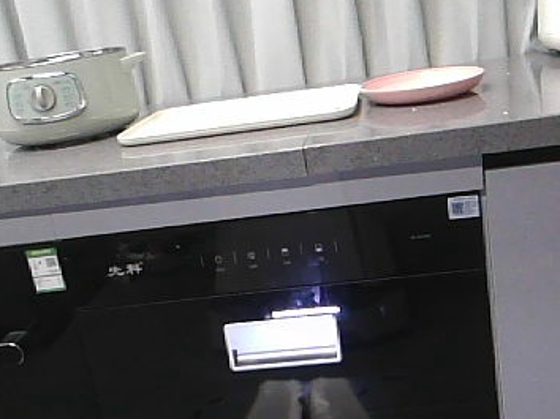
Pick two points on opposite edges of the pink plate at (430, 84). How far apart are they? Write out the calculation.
Physical size: about 18.4 cm
Opposite edges: (361, 94), (482, 77)
Size in pixels = sqrt((482 - 361)^2 + (94 - 77)^2) = 122 px
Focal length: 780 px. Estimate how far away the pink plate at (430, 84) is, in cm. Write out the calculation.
Distance = focal length * physical size / size in pixels = 780 * 18.4 / 122 = 117.6 cm
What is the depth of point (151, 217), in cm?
107.9
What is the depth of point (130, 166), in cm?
106.5
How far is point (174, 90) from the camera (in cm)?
167.1
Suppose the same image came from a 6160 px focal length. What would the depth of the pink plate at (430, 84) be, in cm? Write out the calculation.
Distance = focal length * physical size / size in pixels = 6160 * 18.4 / 122 = 929.0 cm
